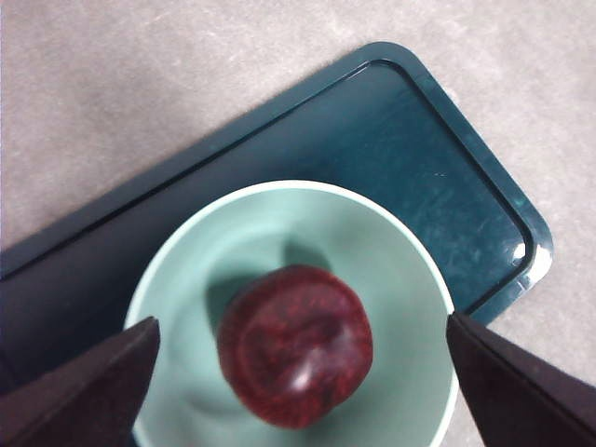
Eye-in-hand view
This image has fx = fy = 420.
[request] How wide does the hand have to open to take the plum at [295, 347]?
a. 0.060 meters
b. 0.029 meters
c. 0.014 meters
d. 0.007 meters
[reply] a
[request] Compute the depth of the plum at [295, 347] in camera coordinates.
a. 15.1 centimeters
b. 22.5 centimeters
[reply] a
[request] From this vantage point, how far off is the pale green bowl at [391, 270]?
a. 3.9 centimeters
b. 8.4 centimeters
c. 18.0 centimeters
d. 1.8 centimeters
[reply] c
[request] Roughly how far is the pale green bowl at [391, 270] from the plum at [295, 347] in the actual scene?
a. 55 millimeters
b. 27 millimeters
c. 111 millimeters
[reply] a
